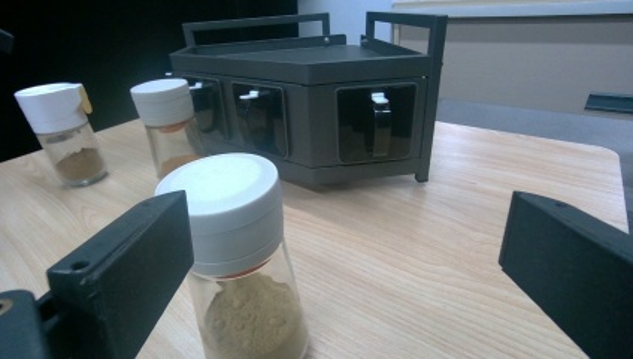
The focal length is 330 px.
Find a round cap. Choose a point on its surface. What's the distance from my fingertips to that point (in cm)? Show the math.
Where the fingertips would meet: at (341, 199), depth ≈ 11.2 cm
Round cap: at (161, 96), depth ≈ 32.9 cm
Ahead = object depth - fingertip depth = 32.9 - 11.2 = 21.7 cm
Right of the fingertips ≈ -16.5 cm
Down from the fingertips ≈ -9.1 cm
Total distance = √(ahead² + right² + down²) = √(21.7² + (-16.5)² + (-9.1)²) = 28.7 cm
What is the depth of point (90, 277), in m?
0.05
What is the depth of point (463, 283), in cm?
26.0
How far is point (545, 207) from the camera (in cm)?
7.8
